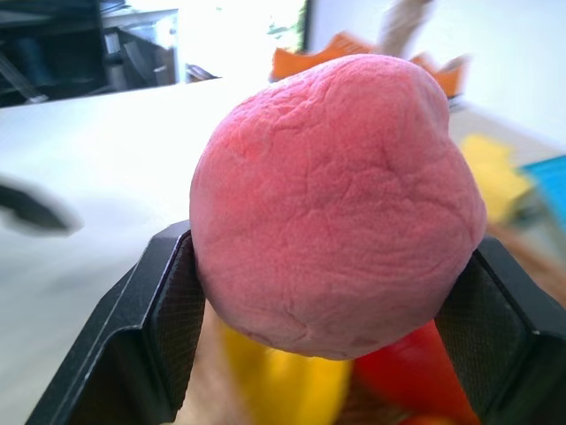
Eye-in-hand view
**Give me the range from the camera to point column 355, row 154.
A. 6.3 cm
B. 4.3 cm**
A. 6.3 cm

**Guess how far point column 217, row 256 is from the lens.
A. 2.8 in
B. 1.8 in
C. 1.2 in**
A. 2.8 in

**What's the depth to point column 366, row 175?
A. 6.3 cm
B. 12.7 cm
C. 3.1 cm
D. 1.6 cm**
A. 6.3 cm

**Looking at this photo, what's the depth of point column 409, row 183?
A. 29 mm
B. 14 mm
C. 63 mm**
C. 63 mm

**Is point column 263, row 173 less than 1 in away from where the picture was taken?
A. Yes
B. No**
B. No

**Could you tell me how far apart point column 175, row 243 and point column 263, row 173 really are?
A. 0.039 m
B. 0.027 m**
B. 0.027 m

